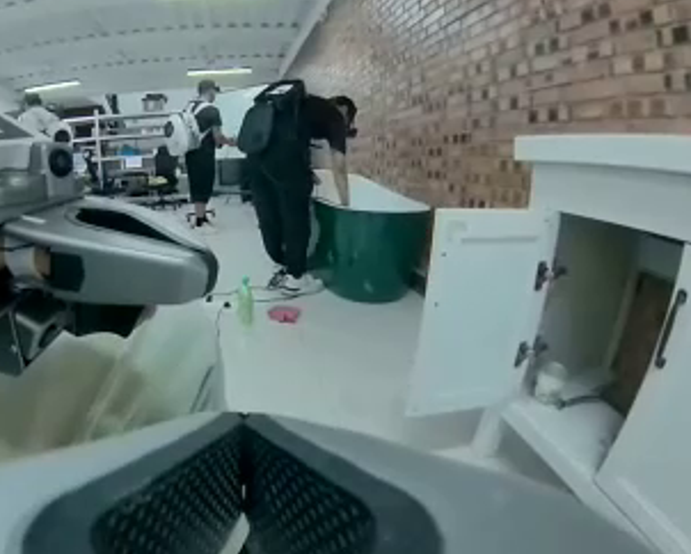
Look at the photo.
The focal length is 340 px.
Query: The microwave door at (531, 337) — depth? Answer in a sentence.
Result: I can't find the microwave door in this picture.
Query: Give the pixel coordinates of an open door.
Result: (486, 310)
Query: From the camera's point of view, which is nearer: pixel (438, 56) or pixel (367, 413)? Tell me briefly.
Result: Closer: pixel (367, 413)
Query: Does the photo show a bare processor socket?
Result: nope
